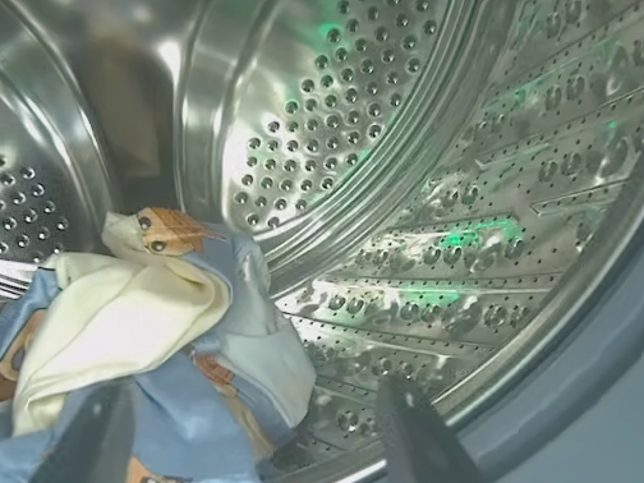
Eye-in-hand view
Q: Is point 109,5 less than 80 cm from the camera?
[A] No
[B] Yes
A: B
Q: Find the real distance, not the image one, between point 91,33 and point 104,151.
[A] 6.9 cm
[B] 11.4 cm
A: A
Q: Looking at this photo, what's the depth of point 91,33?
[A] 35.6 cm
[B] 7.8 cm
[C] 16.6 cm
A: A
